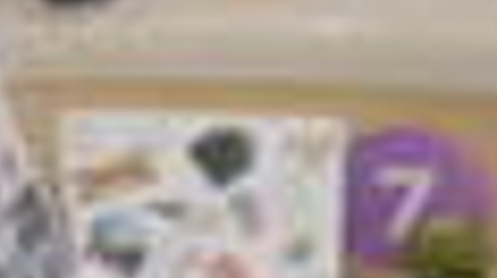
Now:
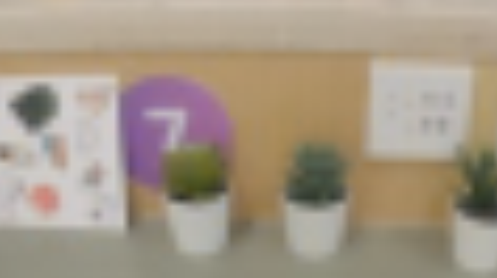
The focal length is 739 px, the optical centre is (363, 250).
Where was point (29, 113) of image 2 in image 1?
[213, 163]
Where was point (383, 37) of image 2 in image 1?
out of view
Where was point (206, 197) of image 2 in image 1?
out of view
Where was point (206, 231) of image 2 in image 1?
out of view
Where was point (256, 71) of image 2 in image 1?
out of view
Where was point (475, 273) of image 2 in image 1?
out of view
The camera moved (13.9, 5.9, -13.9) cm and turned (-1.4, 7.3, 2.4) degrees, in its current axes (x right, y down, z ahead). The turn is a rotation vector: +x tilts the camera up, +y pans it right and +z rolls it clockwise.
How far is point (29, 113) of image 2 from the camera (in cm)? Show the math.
Same point in image 1: (213, 163)
Lens distortion: too large to triangulate
Depth by eye ≈ 62.6 cm
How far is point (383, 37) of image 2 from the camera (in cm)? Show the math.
Same point in image 1: out of view, so can't triangulate
Depth by eye ≈ 60.3 cm
